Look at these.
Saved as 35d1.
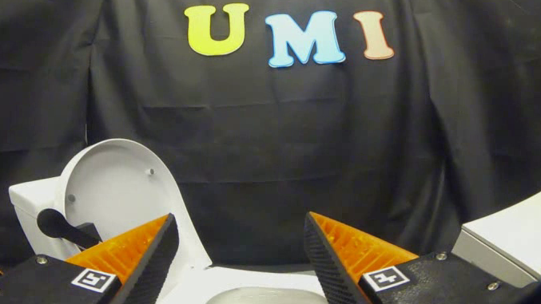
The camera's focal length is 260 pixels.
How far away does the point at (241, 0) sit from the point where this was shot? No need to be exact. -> Roughly 111cm.
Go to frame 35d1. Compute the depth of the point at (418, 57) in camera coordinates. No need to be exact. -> Roughly 103cm.
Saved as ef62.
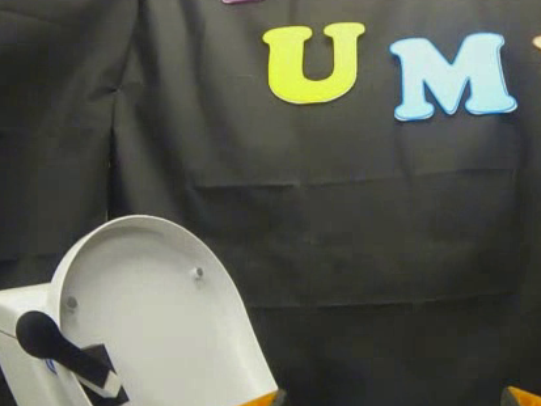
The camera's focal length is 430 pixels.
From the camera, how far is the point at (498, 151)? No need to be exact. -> Roughly 103cm.
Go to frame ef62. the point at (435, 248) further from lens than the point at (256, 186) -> Nope.
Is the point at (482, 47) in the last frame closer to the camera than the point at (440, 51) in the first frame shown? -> Nope.
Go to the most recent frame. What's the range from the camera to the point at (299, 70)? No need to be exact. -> Roughly 127cm.
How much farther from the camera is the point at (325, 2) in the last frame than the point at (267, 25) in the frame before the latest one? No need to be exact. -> 21cm.
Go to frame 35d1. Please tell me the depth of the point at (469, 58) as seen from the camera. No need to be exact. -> Roughly 74cm.
